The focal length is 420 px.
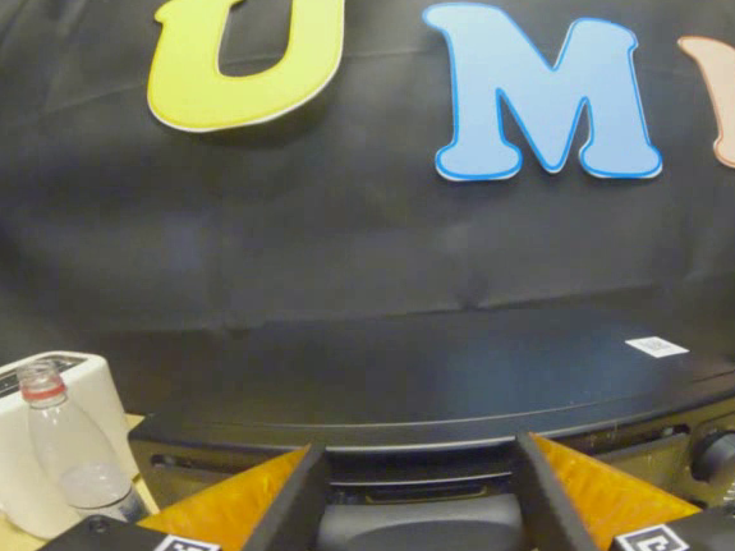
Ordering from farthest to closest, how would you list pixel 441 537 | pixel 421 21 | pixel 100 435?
pixel 421 21, pixel 100 435, pixel 441 537

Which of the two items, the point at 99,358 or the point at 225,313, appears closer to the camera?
the point at 99,358

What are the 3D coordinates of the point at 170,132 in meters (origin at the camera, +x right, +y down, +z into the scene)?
(-0.273, -0.217, 0.481)

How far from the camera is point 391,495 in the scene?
0.14m

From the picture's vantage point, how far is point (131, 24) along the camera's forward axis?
1.577ft

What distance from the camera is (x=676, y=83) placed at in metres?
0.45

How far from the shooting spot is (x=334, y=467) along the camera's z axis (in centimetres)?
15.0

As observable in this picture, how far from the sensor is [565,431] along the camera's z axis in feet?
0.47

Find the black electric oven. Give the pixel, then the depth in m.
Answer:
[432,412], 0.177 m

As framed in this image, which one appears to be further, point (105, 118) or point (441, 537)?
point (105, 118)

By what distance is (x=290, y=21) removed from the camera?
0.48m

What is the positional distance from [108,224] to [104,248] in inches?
1.53

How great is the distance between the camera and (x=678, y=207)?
46.3 centimetres

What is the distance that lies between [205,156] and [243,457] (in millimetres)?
450

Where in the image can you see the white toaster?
[17, 437]

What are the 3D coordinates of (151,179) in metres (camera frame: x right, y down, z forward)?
(-0.296, -0.144, 0.488)

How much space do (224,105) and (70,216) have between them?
0.981ft

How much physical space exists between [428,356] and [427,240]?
0.25m

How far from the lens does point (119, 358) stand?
51.2 cm
